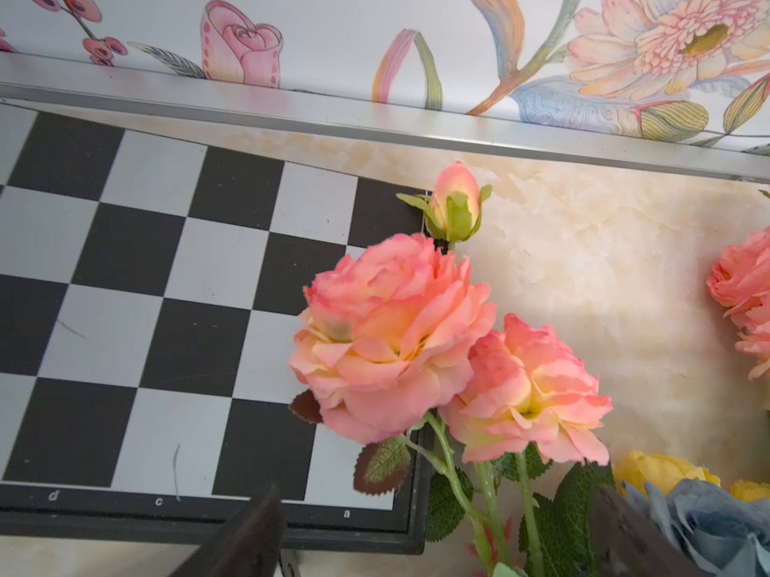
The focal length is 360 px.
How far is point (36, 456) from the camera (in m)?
0.135
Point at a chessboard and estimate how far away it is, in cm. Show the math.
Pixel: (126, 255)
Endpoints: (166, 541), (185, 141)
Apparent size = sqrt((185 - 166)^2 + (541 - 141)^2) = 400 px
Real size: about 16.1 cm
Distance = focal length * real size / apparent size = 360 * 16.1 / 400 = 14.5 cm
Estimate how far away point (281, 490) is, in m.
0.147
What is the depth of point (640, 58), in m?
0.227
